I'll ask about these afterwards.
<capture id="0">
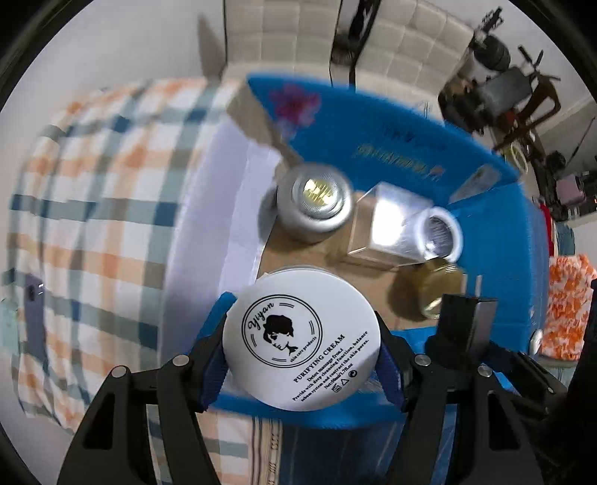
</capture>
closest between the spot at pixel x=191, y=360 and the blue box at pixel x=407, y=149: the spot at pixel x=191, y=360
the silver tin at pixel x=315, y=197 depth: 0.194 metres
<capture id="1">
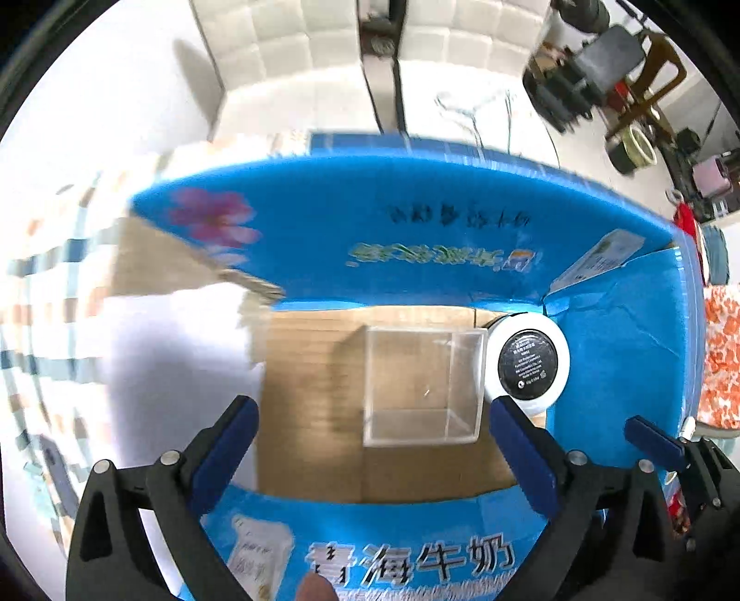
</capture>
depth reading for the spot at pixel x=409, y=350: 0.223 metres
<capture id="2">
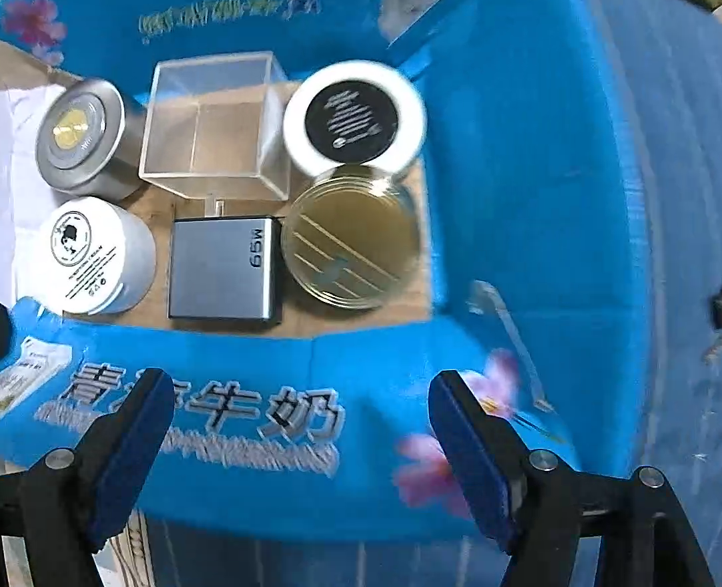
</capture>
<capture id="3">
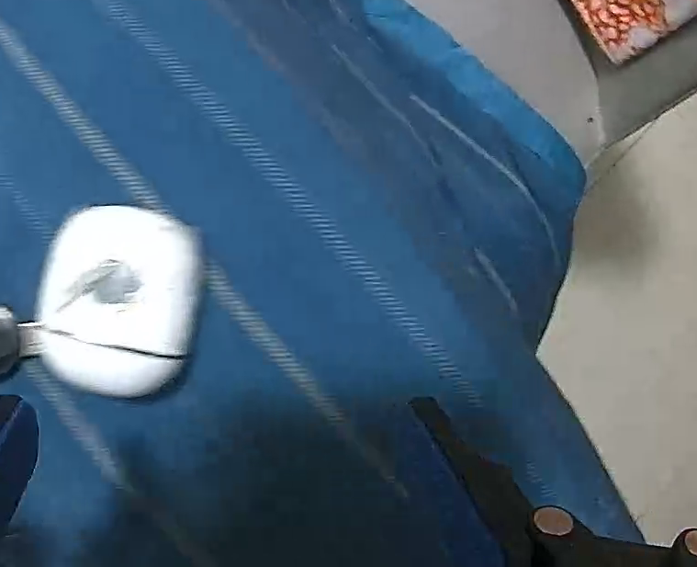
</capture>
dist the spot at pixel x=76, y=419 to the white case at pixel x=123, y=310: 0.051 metres
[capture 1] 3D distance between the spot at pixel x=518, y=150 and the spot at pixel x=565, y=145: 0.968 metres
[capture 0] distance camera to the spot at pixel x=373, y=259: 0.235 metres
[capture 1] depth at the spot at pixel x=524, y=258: 0.157 metres
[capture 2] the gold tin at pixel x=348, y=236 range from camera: 0.156 metres
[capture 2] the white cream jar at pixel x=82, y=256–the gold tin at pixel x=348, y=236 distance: 0.130 metres
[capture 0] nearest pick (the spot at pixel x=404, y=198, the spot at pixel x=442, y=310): the spot at pixel x=442, y=310
